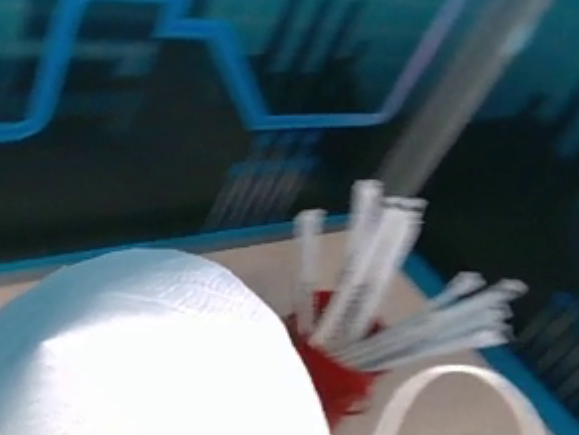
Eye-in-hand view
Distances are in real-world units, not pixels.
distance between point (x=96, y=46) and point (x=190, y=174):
8.7 inches
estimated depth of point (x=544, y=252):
38.1 inches
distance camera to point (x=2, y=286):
27.7 inches
